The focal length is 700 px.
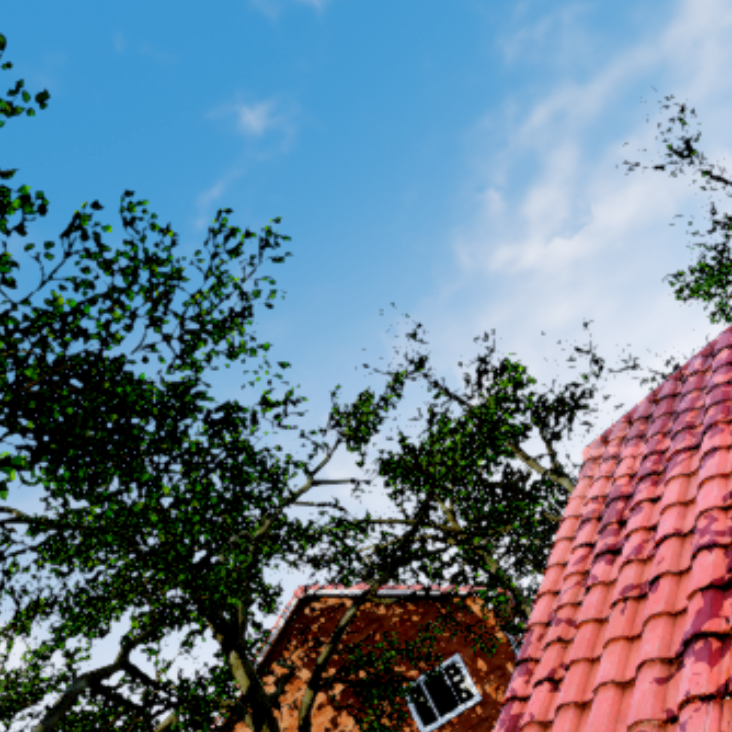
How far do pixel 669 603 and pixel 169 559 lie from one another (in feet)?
33.4

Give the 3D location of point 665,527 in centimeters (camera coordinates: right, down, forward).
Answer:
(305, 163, 692)

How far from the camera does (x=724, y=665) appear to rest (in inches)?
196

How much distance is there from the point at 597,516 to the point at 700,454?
76.3 inches

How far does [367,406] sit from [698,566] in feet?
51.5

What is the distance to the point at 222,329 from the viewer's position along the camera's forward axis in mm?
10141

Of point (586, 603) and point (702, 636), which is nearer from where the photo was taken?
point (702, 636)

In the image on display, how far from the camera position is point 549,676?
7.08 m

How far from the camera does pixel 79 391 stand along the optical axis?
985 centimetres

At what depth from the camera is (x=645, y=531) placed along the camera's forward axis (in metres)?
7.41

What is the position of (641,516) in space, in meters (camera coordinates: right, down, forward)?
(3.09, 1.67, 7.63)

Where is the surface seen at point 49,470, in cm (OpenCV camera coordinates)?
(-393, 129, 928)

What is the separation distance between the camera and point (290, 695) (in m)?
22.2

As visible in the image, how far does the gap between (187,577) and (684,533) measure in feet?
31.6

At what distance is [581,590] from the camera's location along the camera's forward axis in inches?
311

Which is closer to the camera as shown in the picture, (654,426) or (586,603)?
(586,603)

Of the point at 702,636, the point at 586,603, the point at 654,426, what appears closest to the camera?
the point at 702,636

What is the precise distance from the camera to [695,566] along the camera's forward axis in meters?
6.00

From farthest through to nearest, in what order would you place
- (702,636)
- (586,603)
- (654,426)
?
(654,426) → (586,603) → (702,636)

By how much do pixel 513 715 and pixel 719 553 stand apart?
2.84 m

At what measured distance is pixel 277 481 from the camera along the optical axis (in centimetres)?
1494

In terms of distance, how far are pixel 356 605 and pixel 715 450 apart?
9.80 meters
